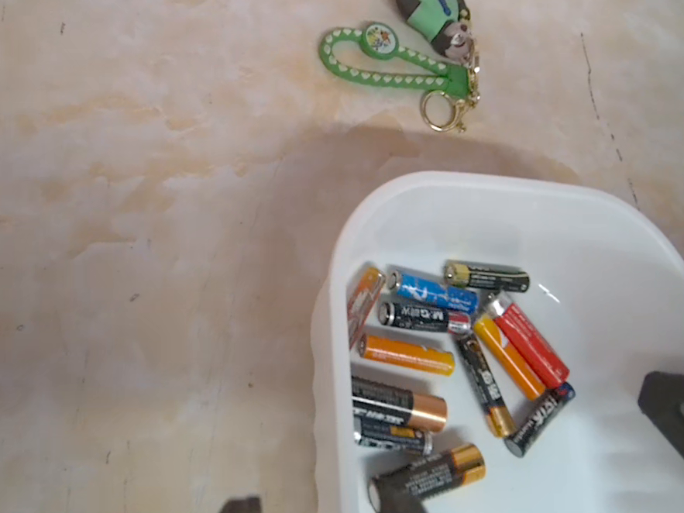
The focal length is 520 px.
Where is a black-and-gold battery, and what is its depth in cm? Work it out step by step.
Location: (462, 273)
Edges: (444, 272), (529, 281)
Size in the image = √((529 − 444)² + (281 − 272)²) = 85 px
True size ≈ 4.4 cm
Distance from the camera = focal length × true size ÷ size in the image = 520 × 4.4 ÷ 85 = 26.9 cm
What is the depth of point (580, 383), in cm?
25.7
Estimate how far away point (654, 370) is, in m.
0.231
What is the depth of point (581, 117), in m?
0.333
